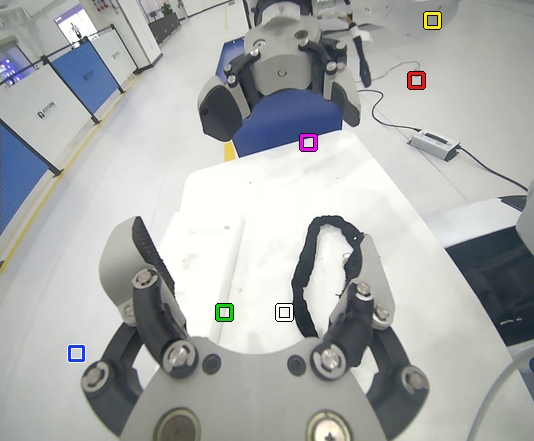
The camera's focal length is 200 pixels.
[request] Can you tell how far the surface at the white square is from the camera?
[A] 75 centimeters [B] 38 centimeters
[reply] B
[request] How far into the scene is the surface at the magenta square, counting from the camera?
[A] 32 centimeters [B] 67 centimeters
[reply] B
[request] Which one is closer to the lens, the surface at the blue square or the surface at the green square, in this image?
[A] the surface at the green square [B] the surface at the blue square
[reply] A
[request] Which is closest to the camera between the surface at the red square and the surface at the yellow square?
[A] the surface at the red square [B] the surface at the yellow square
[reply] A
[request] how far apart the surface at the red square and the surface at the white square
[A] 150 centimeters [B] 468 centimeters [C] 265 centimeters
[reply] C
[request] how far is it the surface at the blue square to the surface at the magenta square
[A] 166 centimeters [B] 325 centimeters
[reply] A
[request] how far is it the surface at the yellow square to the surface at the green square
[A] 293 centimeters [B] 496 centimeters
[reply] B
